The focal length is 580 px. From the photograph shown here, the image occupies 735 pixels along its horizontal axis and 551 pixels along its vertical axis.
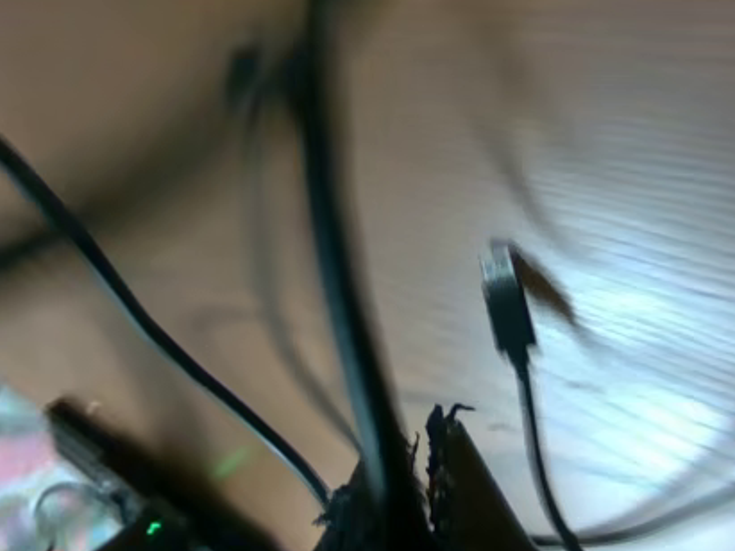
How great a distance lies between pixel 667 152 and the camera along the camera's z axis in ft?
0.577

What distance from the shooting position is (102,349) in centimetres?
49.2

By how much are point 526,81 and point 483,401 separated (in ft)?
0.454

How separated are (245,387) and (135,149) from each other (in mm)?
162

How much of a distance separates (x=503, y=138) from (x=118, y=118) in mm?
254

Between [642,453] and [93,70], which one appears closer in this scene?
[642,453]

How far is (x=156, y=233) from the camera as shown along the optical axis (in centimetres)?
37.8

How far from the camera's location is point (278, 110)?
0.273 meters

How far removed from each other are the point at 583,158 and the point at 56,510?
3.816 ft

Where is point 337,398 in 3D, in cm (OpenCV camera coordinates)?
(-1.6, 6.7, 32.3)

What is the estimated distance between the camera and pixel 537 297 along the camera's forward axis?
0.223 m

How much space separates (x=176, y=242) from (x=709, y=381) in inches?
11.74

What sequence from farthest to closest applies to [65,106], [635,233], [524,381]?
[65,106]
[524,381]
[635,233]

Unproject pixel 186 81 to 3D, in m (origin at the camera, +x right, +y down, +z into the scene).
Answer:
(-0.094, -0.101, 0.306)

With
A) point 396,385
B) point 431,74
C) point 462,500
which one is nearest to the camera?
point 462,500

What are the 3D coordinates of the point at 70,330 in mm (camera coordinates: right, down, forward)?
(-258, 47, 521)

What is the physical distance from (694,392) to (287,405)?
0.230 metres

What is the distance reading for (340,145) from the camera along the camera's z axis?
25.8 cm

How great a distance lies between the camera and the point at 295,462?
0.372 m

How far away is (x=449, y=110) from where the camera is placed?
0.218 metres

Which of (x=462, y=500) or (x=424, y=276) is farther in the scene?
(x=424, y=276)

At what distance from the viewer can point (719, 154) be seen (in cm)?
16.7

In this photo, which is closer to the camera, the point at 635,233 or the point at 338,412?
the point at 635,233
